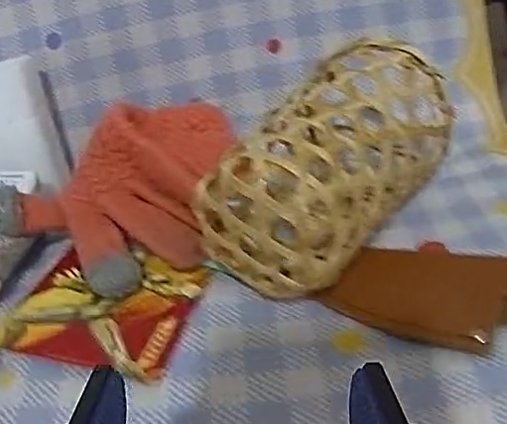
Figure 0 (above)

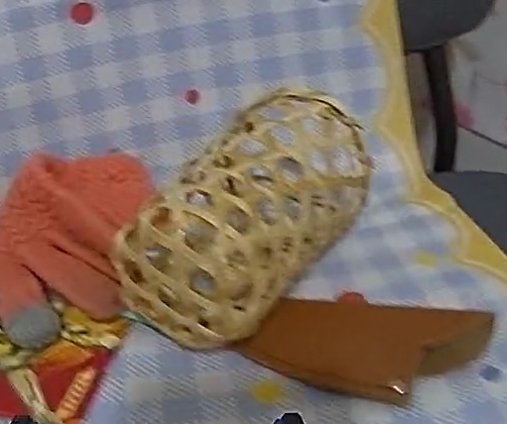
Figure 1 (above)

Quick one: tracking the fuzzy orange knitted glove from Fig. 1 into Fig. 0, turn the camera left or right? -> Right
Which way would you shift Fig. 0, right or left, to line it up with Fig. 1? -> Left
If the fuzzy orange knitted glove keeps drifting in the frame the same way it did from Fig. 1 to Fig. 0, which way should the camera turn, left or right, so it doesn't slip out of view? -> Right
